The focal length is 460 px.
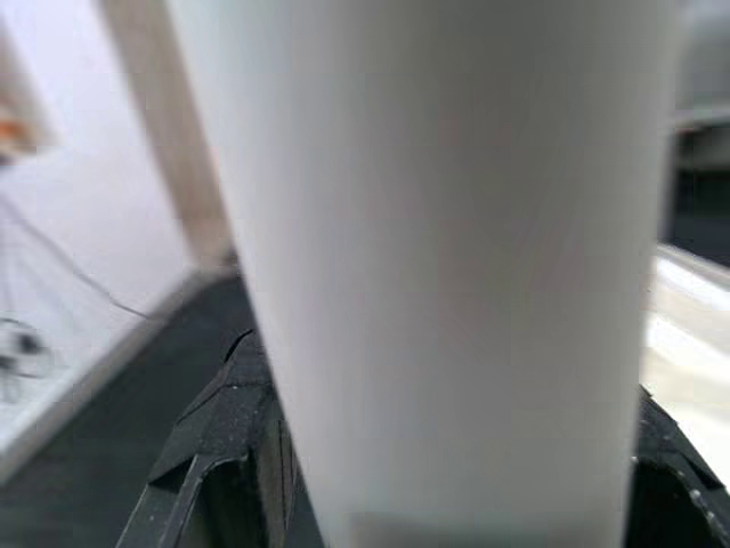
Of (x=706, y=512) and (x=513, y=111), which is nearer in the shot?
(x=513, y=111)

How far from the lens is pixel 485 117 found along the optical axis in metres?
0.04

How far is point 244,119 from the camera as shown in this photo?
0.04 m

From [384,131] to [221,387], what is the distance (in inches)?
1.97

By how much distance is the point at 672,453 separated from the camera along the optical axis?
0.06 m

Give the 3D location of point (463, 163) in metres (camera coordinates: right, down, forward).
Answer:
(0.008, -0.009, 0.040)

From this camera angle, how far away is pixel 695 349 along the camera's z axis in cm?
33.9

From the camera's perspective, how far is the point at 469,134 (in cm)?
4.0

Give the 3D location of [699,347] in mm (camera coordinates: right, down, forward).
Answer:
(245, 58, 341)

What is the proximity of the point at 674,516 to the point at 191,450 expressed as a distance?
2.58 inches

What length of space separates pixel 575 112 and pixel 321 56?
22mm

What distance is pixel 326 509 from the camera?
0.06 meters

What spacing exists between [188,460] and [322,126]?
0.05m

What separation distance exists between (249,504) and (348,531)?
0.01m

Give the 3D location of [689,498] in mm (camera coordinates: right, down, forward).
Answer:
(42, 30, 60)

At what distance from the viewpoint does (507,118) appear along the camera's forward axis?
0.128ft

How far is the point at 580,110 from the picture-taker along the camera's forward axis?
0.131 feet

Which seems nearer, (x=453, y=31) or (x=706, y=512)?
(x=453, y=31)

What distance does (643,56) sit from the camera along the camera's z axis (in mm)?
40
